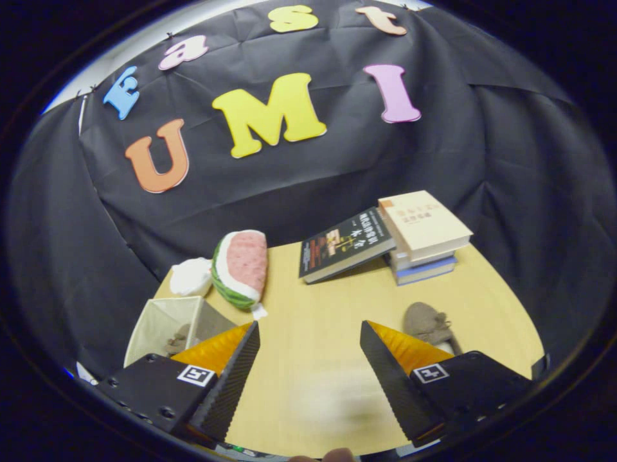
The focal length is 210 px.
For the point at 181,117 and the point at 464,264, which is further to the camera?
the point at 181,117

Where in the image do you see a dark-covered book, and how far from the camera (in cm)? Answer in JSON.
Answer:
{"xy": [346, 246], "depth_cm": 52.6}

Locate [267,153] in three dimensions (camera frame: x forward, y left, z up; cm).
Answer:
(67.9, 14.9, 31.8)

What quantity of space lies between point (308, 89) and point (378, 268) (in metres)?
0.711

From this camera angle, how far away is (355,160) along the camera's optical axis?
0.702m

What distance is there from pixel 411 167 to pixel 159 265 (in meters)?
1.327

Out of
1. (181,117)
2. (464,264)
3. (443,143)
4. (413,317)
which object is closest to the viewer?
(413,317)

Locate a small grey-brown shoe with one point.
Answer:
(178,339)

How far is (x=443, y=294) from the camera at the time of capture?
39.1cm

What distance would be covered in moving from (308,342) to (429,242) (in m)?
0.362

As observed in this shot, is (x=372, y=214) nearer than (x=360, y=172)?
Yes

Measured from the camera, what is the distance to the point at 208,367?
70 millimetres

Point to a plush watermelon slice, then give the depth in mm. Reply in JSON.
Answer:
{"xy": [240, 265], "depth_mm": 509}

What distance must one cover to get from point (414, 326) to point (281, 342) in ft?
0.936

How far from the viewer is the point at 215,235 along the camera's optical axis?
32.82 inches

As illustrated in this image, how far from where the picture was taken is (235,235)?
0.606 meters

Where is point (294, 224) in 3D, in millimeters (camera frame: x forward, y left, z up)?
(831, 56, 28)

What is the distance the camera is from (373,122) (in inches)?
24.47

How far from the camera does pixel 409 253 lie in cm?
41.9

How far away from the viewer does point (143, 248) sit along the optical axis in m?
0.820
